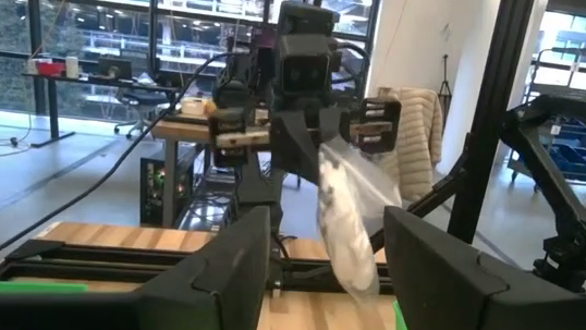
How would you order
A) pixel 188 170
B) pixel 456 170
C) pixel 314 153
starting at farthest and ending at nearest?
pixel 188 170
pixel 456 170
pixel 314 153

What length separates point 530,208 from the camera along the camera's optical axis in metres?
3.68

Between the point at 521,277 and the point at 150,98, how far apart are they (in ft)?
14.97

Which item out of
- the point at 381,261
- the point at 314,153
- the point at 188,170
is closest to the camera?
the point at 314,153

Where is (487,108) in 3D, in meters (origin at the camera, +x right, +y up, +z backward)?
(0.299, 0.087, -0.532)

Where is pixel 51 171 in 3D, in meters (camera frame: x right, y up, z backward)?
(-2.244, -0.060, -3.295)

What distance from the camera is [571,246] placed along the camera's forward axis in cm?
61.9

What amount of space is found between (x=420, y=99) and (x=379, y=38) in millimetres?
1704

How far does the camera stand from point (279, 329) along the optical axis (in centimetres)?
51.0

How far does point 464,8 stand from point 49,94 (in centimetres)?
503.3

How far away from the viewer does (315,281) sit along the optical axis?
604 mm

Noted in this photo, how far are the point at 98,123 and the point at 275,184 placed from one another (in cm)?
456.7

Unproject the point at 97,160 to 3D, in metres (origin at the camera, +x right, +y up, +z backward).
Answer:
(-2.038, 0.046, -3.694)

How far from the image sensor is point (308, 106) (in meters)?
0.34

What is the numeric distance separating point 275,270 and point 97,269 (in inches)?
11.31

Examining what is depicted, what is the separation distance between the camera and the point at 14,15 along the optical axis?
3916mm

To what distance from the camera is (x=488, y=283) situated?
2.40 inches

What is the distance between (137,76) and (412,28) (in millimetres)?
3265

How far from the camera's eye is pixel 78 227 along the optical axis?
721 millimetres

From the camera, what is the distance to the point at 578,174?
4.00 m

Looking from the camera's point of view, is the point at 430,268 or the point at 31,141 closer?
the point at 430,268

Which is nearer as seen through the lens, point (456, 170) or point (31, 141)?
point (456, 170)

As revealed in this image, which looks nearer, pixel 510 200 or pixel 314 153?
pixel 314 153
